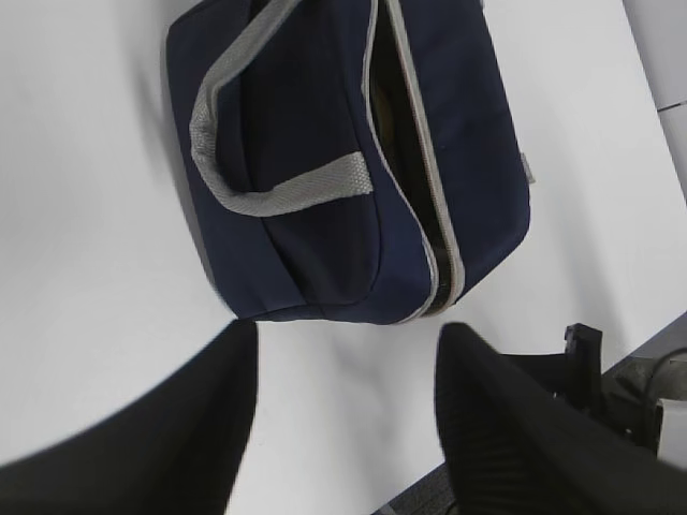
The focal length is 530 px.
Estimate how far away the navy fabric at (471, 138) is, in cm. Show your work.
Physical size: about 4.7 cm
Endpoints: (435, 146), (513, 129)
Size in pixels = sqrt((513 - 435)^2 + (146 - 129)^2) = 80 px
Distance = focal length * physical size / size in pixels = 530 * 4.7 / 80 = 31.1 cm
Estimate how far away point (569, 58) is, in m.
0.684
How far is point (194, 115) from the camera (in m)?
0.325
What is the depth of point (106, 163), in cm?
40.6
